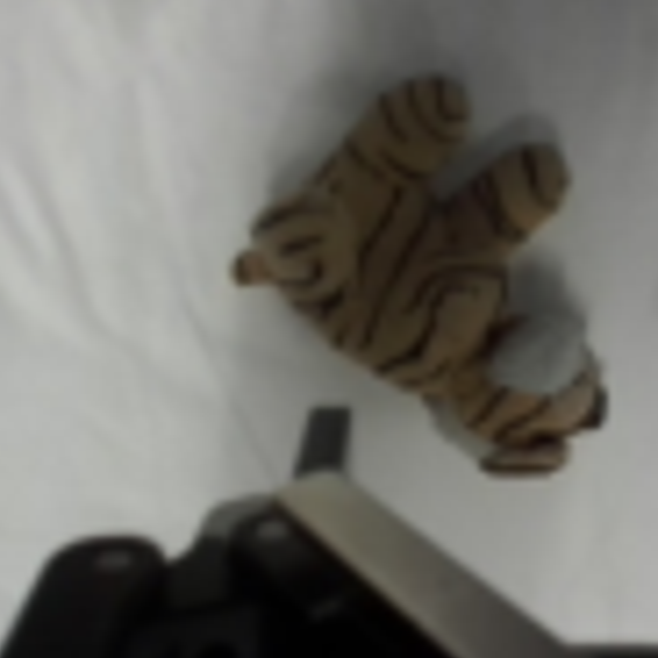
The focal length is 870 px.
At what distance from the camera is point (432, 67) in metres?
0.299

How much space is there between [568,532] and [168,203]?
0.206m

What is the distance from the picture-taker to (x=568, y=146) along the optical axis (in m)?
0.304

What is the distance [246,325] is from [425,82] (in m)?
0.114

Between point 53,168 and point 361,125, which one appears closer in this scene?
point 361,125

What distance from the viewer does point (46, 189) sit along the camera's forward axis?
321 mm

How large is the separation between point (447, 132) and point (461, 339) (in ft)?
0.224

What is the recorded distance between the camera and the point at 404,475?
1.140 feet

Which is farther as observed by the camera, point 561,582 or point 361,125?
point 561,582

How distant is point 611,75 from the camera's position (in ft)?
0.969

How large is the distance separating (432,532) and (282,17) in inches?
8.17

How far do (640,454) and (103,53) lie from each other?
9.91 inches

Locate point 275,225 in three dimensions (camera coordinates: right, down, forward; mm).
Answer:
(-17, -34, 288)

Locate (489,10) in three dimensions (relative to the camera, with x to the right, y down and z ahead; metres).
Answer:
(0.056, -0.110, 0.291)

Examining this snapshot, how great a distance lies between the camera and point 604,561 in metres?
0.355

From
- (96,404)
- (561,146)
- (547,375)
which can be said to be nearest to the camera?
(547,375)

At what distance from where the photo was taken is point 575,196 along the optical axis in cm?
30.9

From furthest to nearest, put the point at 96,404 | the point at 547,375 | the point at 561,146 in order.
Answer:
the point at 96,404, the point at 561,146, the point at 547,375

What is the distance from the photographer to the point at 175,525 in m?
0.361

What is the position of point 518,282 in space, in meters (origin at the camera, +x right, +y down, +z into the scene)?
(0.072, -0.018, 0.320)

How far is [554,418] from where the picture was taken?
0.275 metres

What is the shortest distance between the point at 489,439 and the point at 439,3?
15.0 centimetres

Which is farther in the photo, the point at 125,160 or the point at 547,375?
the point at 125,160
